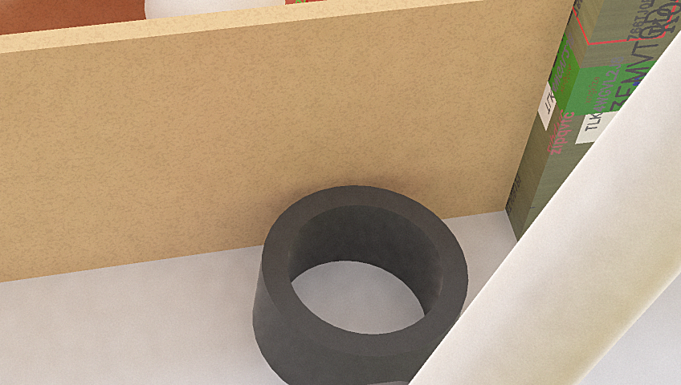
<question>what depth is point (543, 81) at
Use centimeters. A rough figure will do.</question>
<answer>88 cm</answer>
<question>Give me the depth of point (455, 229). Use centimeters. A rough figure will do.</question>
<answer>95 cm</answer>
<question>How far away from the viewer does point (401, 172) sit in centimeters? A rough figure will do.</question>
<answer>91 cm</answer>
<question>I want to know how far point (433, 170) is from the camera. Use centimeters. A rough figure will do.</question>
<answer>91 cm</answer>
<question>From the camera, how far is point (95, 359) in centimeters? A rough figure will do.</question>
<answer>87 cm</answer>
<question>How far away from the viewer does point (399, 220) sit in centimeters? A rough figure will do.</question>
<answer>89 cm</answer>
